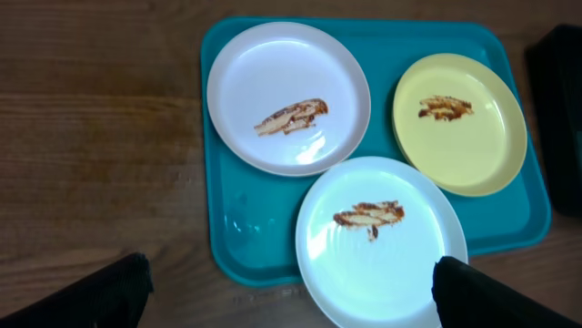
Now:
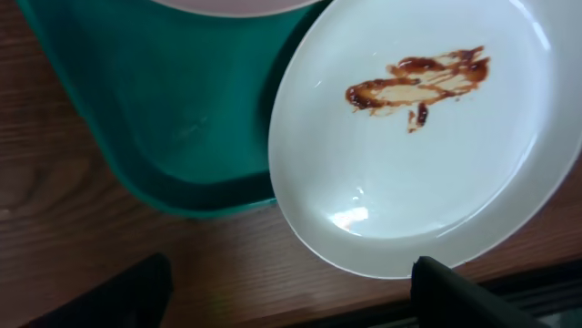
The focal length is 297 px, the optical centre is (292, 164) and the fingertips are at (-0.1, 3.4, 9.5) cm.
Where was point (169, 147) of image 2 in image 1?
[240, 242]
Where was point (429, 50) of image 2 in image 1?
[371, 199]
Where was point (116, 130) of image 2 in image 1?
[219, 226]
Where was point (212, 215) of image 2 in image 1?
[256, 285]
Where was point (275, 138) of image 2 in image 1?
[297, 234]
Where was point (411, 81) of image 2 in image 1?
[365, 213]
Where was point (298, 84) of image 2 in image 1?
[310, 208]
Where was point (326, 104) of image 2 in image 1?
[324, 221]
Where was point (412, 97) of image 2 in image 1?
[367, 221]
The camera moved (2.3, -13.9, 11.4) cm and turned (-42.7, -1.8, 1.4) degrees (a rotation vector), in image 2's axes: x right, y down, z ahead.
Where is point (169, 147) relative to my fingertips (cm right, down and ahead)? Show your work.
Match in image 1: (240, 242)
Lens distortion: small
Without the rotation = (240, 242) rotated by (42.7, 1.8, -1.4) degrees = (245, 8)
Shift in y = 8 - 147 = -139 px
Pixels from centre = 8 - 164 = -156 px
Depth = (focal length * move down - pixels from centre * move ahead) / shift = (297 * (-13.9) - (-156) * 11.4) / (-139) = (-4128.3 - (-1778.4)) / (-139) = -2349.9 / (-139) = 16.9 cm
Right of the camera = (x - centre x) * depth / focal length = (169 - 292) * 16.9 / 297 = -7.0 cm
Down from the camera = (y - centre y) * depth / focal length = (147 - 164) * 16.9 / 297 = -1.0 cm
From the fingertips = (right, down, depth) - fingertips = (-7.0, -1.0, 16.9) - (-0.1, 3.4, 9.5) = (-6.9, -4.4, 7.4) cm
Would closing now pinch that exact spot? no
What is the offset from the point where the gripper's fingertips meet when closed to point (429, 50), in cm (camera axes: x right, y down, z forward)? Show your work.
Match in image 1: (371, 199)
Lens distortion: small
Without the rotation = (371, 199) rotated by (42.7, 1.8, -1.4) degrees = (399, -56)
Shift in y = -56 - 50 = -106 px
Pixels from centre = -56 - 164 = -220 px
Depth = (focal length * move down - pixels from centre * move ahead) / shift = (297 * (-13.9) - (-220) * 11.4) / (-106) = (-4128.3 - (-2508)) / (-106) = -1620.3 / (-106) = 15.3 cm
Right of the camera = (x - centre x) * depth / focal length = (429 - 292) * 15.3 / 297 = 7.1 cm
Down from the camera = (y - centre y) * depth / focal length = (50 - 164) * 15.3 / 297 = -5.9 cm
From the fingertips = (right, down, depth) - fingertips = (7.1, -5.9, 15.3) - (-0.1, 3.4, 9.5) = (7.2, -9.3, 5.8) cm
Would closing now pinch that exact spot? no
